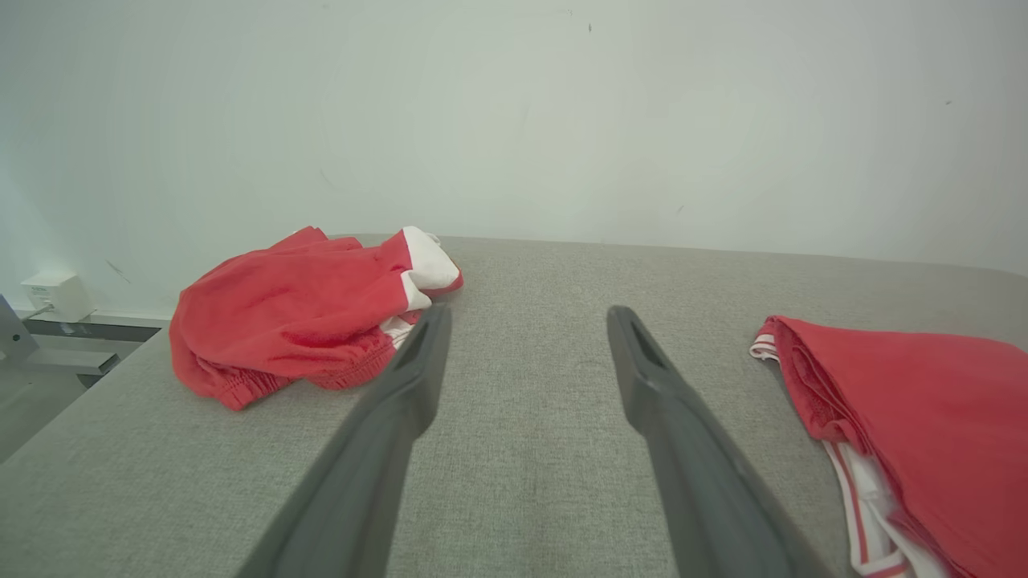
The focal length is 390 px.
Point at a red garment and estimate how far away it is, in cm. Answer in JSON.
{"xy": [276, 338], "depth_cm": 22.1}
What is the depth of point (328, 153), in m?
0.616
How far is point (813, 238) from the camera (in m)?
0.662
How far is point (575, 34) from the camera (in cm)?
52.9
